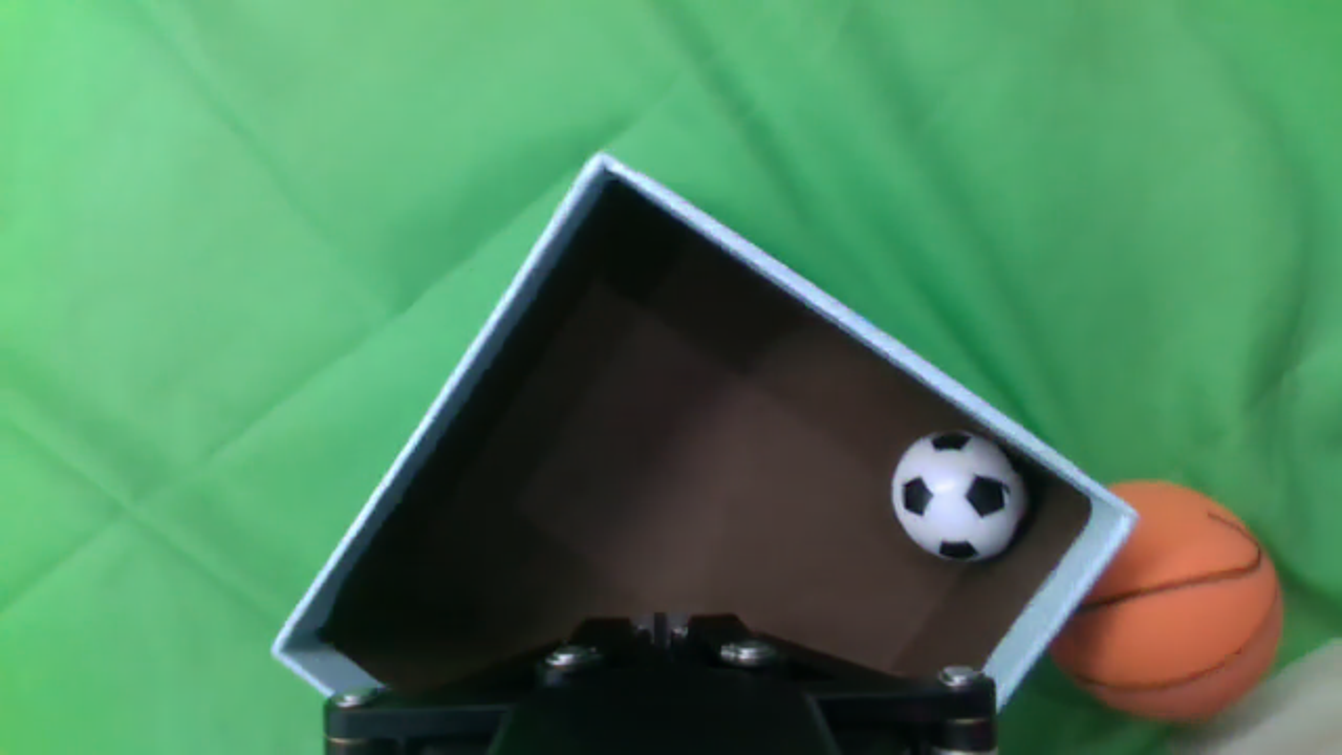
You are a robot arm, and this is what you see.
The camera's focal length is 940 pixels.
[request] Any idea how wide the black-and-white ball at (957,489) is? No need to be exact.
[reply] Just about 3 cm.
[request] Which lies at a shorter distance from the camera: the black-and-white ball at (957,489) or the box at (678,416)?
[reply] Going with the black-and-white ball.
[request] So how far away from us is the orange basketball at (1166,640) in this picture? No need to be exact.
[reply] Roughly 23 cm from the viewpoint.
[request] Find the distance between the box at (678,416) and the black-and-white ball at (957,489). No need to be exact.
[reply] Around 9 cm, point to point.
